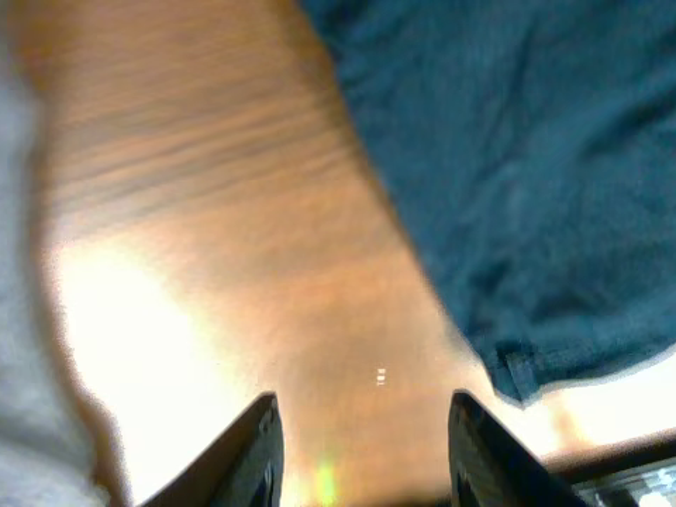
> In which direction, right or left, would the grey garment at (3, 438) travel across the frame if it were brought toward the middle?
right
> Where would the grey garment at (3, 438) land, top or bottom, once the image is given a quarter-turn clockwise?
top
